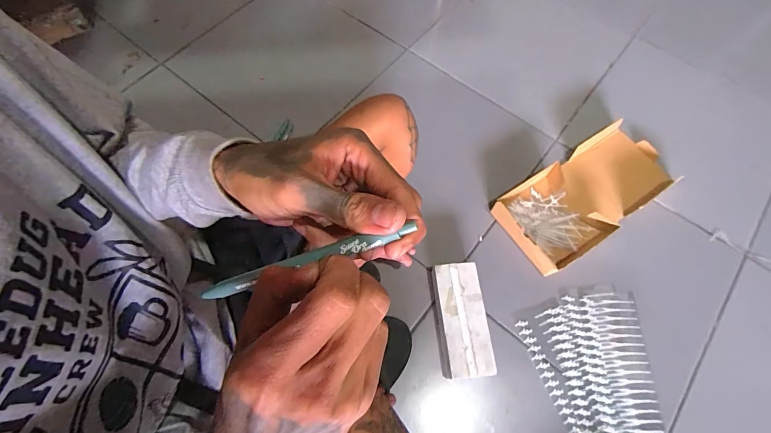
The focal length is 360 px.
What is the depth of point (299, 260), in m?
0.208
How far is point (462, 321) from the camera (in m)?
0.582
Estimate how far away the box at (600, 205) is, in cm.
70.0
